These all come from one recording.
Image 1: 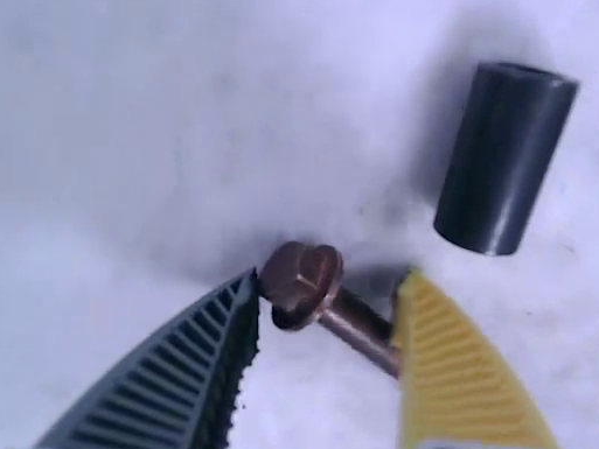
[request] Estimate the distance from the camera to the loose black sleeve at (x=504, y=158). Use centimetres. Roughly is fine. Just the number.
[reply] 10
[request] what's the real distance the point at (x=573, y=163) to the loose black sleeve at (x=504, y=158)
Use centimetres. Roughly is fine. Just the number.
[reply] 3
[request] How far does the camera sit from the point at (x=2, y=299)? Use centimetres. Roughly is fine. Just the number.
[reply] 13
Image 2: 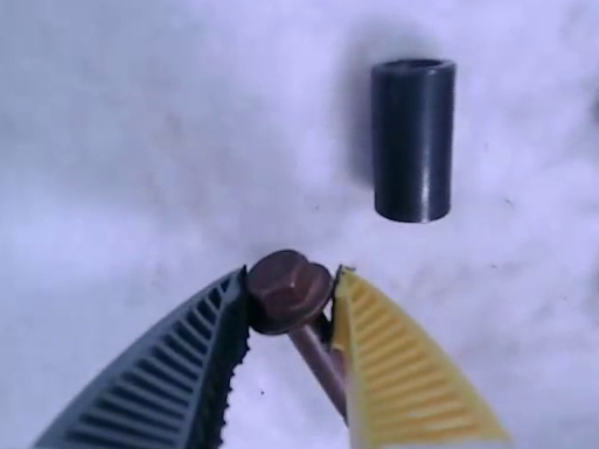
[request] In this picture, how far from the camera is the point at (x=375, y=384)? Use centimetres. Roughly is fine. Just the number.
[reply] 10
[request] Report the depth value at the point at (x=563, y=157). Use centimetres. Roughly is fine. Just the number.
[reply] 14
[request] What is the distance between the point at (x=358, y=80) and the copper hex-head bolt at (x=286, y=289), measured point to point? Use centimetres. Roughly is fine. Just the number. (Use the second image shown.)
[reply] 5
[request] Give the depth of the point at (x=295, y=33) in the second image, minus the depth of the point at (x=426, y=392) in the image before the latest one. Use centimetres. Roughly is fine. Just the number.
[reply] 3
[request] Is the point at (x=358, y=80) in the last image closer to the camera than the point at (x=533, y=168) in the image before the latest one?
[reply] no
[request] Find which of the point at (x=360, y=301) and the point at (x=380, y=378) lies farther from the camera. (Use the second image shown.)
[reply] point at (x=360, y=301)
